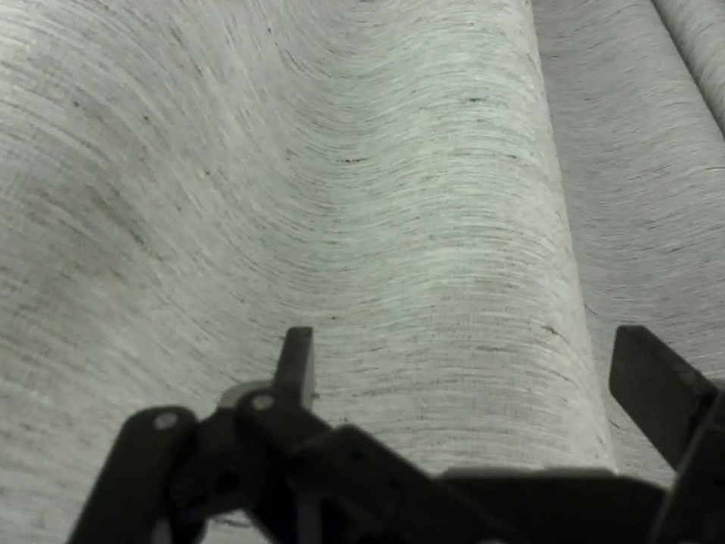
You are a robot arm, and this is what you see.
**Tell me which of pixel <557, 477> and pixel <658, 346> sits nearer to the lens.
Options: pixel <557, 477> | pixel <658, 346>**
pixel <557, 477>

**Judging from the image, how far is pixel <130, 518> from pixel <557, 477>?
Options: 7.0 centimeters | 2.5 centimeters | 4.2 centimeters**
7.0 centimeters

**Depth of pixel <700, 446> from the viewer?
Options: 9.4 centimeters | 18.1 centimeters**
9.4 centimeters

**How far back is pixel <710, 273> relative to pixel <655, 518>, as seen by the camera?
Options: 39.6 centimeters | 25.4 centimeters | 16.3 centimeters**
25.4 centimeters

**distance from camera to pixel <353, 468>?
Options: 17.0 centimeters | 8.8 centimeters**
8.8 centimeters

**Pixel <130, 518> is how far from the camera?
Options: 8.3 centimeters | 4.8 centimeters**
8.3 centimeters

